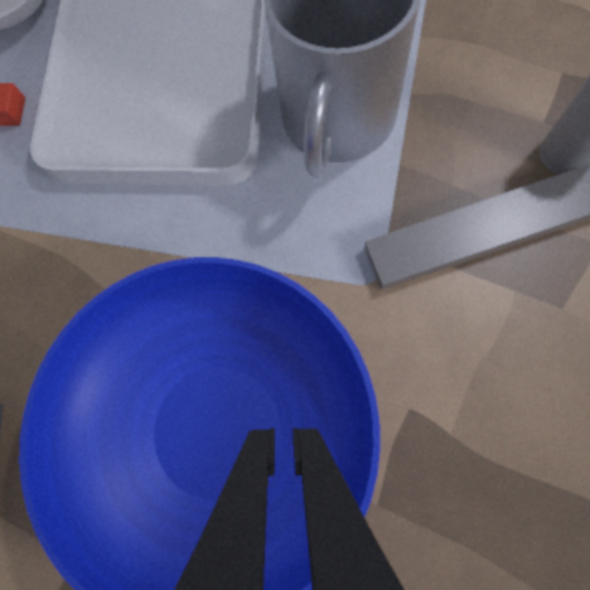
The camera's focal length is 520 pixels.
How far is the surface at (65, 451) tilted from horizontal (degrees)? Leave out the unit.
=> 52
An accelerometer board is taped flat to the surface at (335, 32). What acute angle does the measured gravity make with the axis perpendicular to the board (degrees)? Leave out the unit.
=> 90
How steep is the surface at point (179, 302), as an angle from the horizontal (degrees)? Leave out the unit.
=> 45
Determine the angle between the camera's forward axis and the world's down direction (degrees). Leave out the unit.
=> 16
